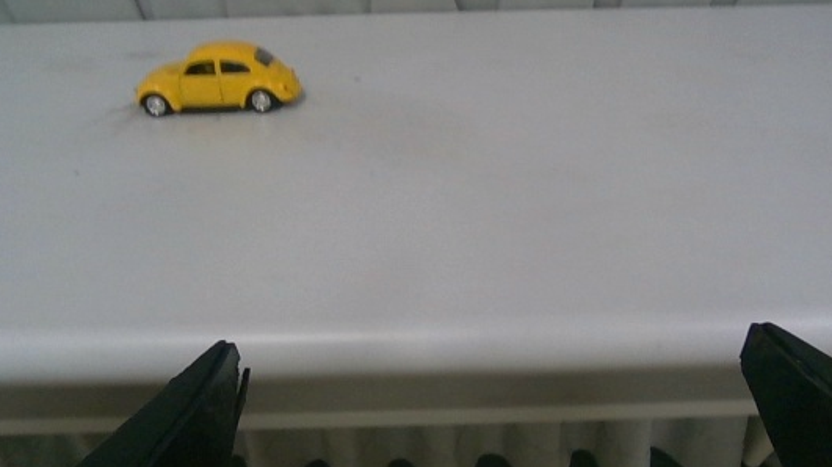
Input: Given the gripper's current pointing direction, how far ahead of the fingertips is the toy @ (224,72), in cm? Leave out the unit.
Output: 37.1
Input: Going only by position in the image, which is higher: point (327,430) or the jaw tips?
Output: the jaw tips
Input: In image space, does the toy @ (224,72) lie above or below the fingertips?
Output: above
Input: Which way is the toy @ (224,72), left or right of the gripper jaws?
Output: left
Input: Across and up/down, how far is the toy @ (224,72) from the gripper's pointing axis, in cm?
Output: left by 15.0, down by 7.6
